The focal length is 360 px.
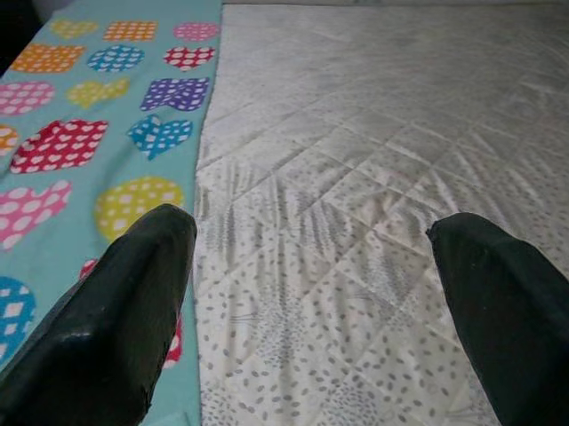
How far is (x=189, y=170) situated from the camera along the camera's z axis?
2.027 feet

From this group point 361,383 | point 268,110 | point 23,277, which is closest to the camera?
point 361,383

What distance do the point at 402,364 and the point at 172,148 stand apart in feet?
1.672

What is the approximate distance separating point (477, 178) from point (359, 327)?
0.369 metres

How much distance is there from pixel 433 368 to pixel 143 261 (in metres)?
0.423

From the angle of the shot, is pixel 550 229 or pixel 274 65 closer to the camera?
pixel 550 229

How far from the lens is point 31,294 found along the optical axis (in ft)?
1.463

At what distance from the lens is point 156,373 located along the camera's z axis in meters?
0.077

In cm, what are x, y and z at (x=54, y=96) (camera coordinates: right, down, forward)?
(-49.2, -24.4, 76.0)

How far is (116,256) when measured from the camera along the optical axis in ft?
0.228

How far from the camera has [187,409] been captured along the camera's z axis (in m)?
0.369

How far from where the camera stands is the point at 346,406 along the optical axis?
37.7cm

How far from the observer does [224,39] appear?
1001mm

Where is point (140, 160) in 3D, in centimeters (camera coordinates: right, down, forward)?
(-25.5, -8.8, 62.8)

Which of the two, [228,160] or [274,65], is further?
[274,65]

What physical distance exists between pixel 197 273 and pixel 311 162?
288mm

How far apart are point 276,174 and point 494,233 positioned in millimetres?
550

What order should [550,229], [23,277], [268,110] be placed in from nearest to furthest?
[23,277] < [550,229] < [268,110]

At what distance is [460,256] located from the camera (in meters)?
0.088

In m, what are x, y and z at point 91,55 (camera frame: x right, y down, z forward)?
(-0.485, -0.388, 0.891)

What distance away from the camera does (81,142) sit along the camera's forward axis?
0.656 m

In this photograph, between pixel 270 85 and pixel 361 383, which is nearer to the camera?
pixel 361 383

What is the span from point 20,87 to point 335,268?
0.785m
